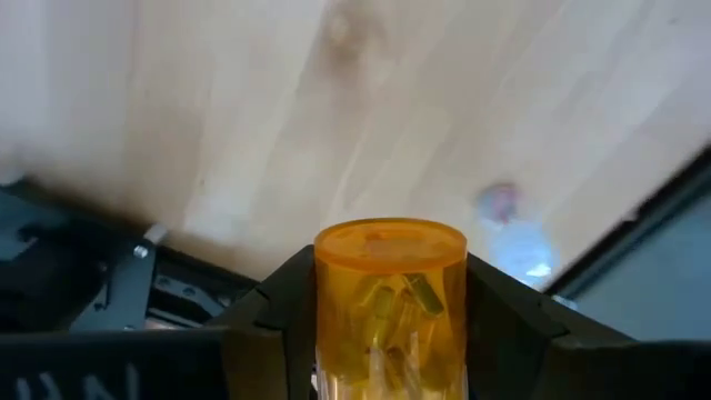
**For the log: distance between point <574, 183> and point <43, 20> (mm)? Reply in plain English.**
Roughly 328 millimeters in a straight line.

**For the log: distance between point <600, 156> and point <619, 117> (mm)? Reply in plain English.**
Roughly 25 millimeters in a straight line.

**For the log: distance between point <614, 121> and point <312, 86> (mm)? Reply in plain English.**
Roughly 176 millimeters in a straight line.

